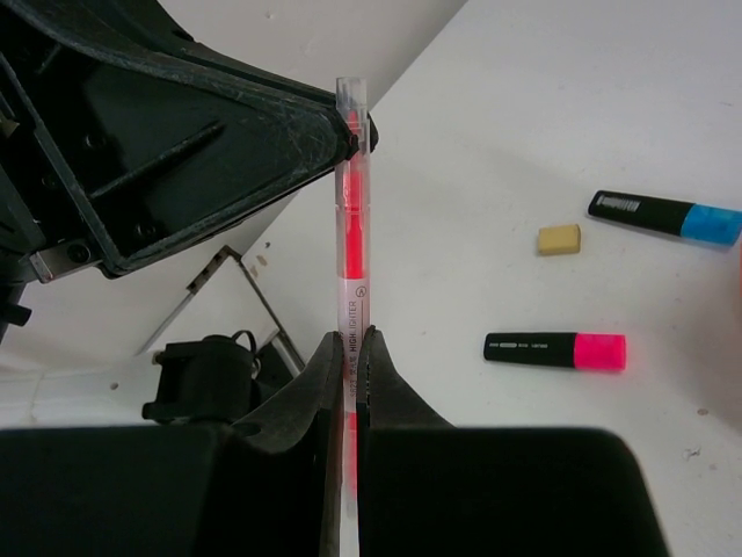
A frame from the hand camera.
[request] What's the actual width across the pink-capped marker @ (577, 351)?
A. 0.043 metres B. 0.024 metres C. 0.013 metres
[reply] B
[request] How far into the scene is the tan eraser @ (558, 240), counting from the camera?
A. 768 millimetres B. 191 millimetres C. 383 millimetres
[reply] C
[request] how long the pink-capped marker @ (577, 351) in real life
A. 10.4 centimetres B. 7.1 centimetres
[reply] A
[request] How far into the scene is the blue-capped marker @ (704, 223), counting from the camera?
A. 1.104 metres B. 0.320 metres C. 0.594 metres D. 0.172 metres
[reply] B
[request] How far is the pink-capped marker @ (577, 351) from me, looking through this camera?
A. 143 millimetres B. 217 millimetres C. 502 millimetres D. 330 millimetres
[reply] D
